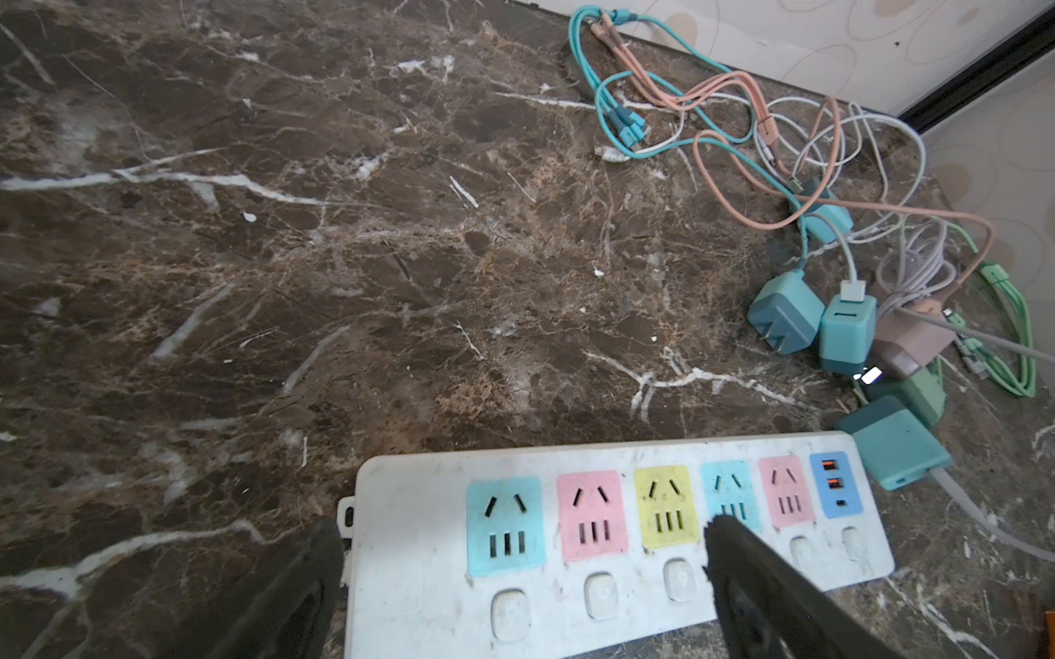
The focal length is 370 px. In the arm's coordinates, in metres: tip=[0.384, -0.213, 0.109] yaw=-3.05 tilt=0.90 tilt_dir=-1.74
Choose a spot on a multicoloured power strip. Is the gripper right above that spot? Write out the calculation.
Multicoloured power strip: pixel (522, 552)
Spot straight below the gripper: (467, 524)
Gap right in the picture: about 0.024 m
Gap up in the picture: about -0.011 m
Picture right, in the arm's axes = (cos(yaw), sin(yaw)) = (cos(-3.05), sin(-3.05)) = (-0.996, -0.091)
Picture up, in the arm's axes = (-sin(yaw), cos(yaw)) = (0.091, -0.996)
Move = gap right * picture right + gap up * picture up = 0.024 * (-0.996, -0.091) + (-0.011) * (0.091, -0.996) = (-0.025, 0.009) m
Target = tip + move = (0.384, -0.213) + (-0.025, 0.009) = (0.359, -0.204) m
Length of the move = sqrt((-0.025)^2 + 0.009^2) = 0.027 m
Lined up (within 0.02 m)? 0.027 >= 0.02, so no
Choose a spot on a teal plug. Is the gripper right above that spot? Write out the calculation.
Teal plug: pixel (848, 321)
Spot straight below the gripper: (467, 524)
Gap right in the picture: about 0.265 m
Gap up in the picture: about 0.116 m
Picture right, in the arm's axes = (cos(yaw), sin(yaw)) = (cos(-3.05), sin(-3.05)) = (-0.996, -0.091)
Picture up, in the arm's axes = (-sin(yaw), cos(yaw)) = (0.091, -0.996)
Move = gap right * picture right + gap up * picture up = 0.265 * (-0.996, -0.091) + 0.116 * (0.091, -0.996) = (-0.253, -0.140) m
Target = tip + move = (0.384, -0.213) + (-0.253, -0.140) = (0.131, -0.353) m
Length of the move = sqrt((-0.253)^2 + (-0.140)^2) = 0.289 m
Lined up (within 0.02 m)? 0.289 >= 0.02, so no
